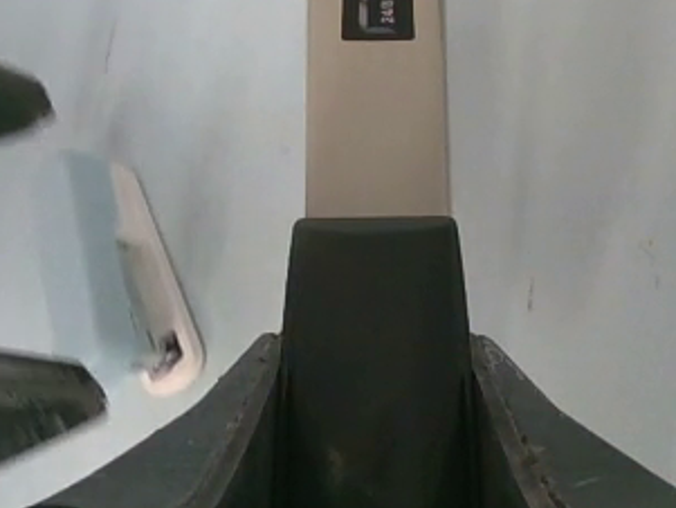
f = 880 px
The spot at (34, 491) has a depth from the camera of 0.396 m.
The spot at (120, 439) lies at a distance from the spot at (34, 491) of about 0.059 m.
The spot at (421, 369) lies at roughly 0.124 m from the camera.
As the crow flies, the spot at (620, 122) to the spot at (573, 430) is 0.186 m.
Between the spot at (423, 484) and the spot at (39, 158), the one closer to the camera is the spot at (423, 484).
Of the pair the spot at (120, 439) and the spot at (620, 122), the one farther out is the spot at (120, 439).
